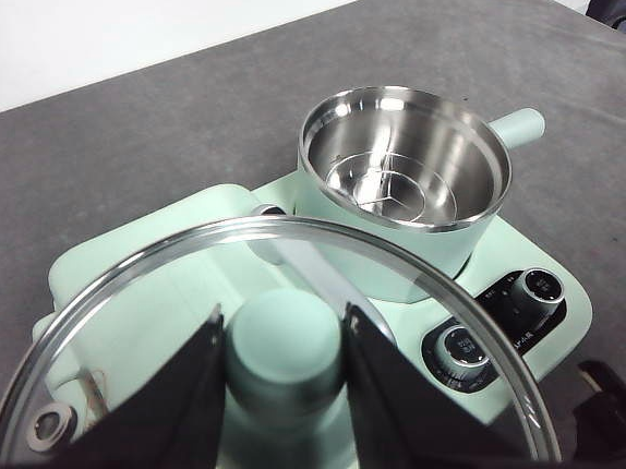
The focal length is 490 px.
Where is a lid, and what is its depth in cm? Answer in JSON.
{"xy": [307, 373], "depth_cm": 11.0}
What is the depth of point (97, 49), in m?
0.622
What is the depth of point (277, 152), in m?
0.572
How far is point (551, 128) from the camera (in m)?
0.631
